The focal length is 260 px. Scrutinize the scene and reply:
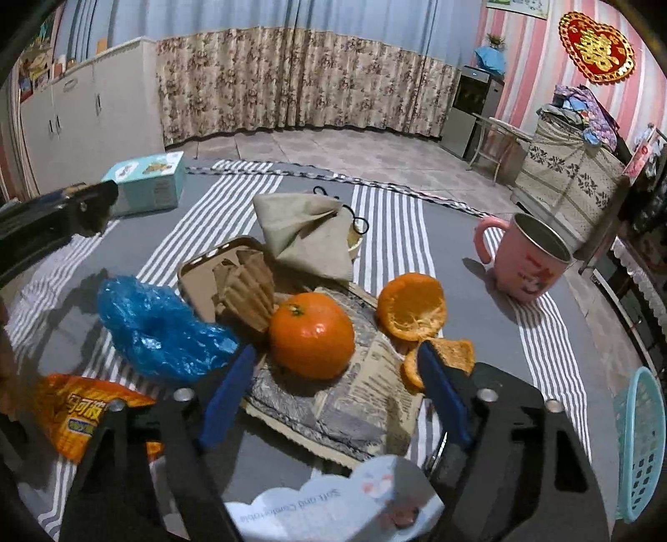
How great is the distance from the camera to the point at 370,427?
0.118 meters

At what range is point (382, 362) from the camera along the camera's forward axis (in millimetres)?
149

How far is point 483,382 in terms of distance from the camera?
141mm

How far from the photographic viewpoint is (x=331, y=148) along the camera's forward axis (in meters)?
1.763

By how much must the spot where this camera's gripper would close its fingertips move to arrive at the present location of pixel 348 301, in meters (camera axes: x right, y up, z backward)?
(0.009, 0.017, -0.051)

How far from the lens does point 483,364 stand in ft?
0.498

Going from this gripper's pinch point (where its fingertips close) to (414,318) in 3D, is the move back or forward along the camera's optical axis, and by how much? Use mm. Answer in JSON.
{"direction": "forward", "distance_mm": 42}

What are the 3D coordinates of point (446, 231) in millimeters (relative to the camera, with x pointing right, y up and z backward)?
(133, 50, -282)

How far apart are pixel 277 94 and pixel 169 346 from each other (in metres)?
2.214

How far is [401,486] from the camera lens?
87mm

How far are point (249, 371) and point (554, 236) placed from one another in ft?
1.005

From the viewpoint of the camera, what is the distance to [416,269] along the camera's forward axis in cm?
23.1

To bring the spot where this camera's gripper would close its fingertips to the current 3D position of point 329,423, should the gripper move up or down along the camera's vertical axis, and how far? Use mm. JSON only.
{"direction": "down", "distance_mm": 41}

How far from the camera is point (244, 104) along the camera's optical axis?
5.442 ft

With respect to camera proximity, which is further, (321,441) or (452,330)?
(452,330)

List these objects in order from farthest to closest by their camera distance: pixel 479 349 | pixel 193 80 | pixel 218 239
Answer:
pixel 193 80 > pixel 218 239 > pixel 479 349

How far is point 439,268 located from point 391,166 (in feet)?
5.368

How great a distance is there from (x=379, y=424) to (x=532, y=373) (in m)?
0.155

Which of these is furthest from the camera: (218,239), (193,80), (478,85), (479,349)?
(478,85)

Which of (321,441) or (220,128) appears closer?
(321,441)

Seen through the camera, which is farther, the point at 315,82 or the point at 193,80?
the point at 315,82

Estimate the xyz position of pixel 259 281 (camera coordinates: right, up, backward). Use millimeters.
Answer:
(-40, -4, -133)

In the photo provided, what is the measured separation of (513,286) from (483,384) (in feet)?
0.387

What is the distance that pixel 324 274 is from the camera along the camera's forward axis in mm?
182

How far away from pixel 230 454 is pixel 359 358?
0.316ft

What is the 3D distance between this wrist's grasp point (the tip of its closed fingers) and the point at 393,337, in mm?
53

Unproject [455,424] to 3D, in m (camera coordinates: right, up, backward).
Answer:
(0.038, -0.047, -0.063)
